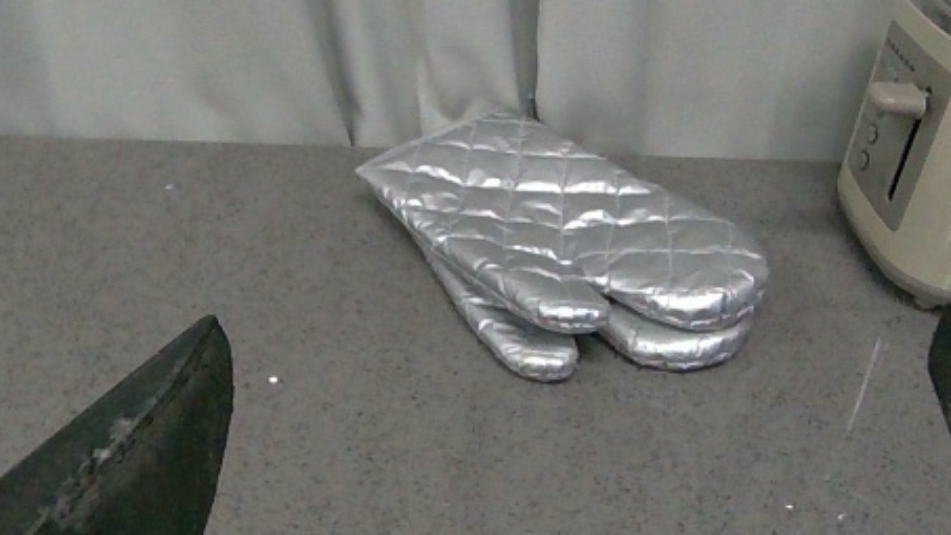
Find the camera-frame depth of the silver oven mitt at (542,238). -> 53.7 cm
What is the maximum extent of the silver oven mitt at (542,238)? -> 27.8 cm
